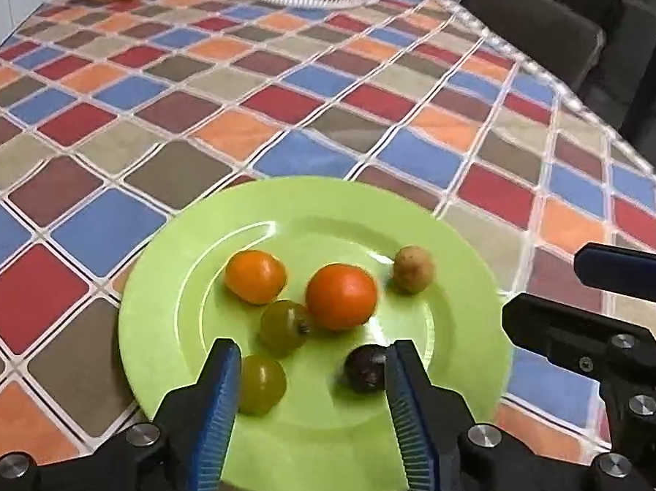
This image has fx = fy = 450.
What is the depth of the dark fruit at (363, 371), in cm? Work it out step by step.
Physical size ≈ 2.4 cm
Edges: (363, 393), (365, 345)
Size in the image = √((365 − 363)² + (393 − 345)²) = 48 px
Depth = focal length × physical size ÷ size in the image = 450 × 2.4 ÷ 48 = 22.5 cm
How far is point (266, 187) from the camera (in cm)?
30.5
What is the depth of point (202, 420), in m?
0.09
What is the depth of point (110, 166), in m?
0.34
